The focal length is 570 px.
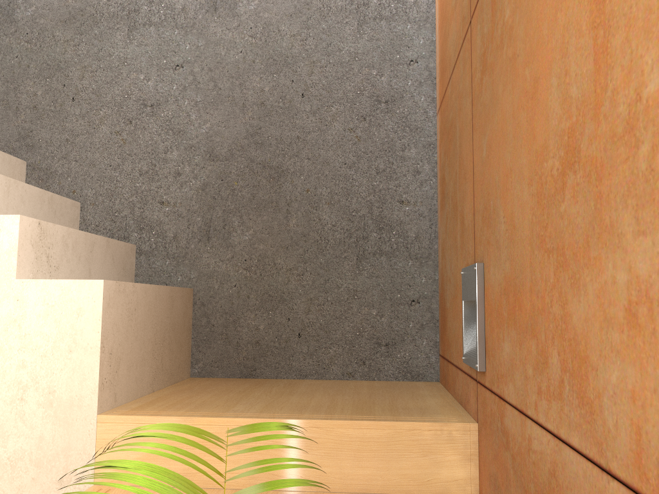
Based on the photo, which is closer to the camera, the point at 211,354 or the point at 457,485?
the point at 457,485

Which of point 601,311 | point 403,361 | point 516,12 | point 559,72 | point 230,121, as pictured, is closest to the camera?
point 601,311

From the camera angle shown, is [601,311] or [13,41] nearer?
[601,311]

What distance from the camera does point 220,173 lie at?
2.39 metres

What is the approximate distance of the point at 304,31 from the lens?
243 centimetres

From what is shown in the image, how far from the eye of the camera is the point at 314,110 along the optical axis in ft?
7.85

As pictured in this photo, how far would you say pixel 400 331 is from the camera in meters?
2.28

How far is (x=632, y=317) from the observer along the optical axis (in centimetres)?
60

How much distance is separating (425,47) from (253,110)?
77cm

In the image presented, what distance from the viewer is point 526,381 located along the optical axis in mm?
1011

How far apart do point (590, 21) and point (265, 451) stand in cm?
122

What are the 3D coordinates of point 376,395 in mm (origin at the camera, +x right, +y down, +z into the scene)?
(155, 493, 1896)

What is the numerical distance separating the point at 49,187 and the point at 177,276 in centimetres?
69

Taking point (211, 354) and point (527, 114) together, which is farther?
point (211, 354)

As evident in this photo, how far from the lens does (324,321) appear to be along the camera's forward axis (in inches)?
90.6

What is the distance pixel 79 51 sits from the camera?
8.18 feet

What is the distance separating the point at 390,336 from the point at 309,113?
980 millimetres

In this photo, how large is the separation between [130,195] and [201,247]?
382mm

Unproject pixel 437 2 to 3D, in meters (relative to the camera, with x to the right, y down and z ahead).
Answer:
(0.44, -1.01, 2.34)

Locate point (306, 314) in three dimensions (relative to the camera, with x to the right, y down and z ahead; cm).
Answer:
(-9, 27, 231)

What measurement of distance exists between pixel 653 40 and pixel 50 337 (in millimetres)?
1529

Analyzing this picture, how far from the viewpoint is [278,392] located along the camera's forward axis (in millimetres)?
1932

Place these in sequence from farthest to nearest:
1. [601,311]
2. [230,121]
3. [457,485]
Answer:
[230,121] → [457,485] → [601,311]
